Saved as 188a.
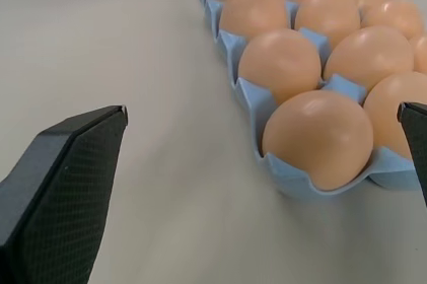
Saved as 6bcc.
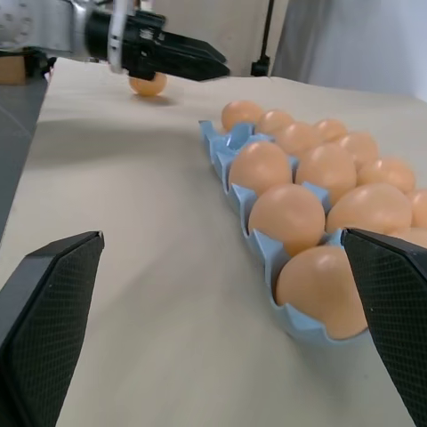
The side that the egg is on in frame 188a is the right.
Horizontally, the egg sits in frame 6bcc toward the right.
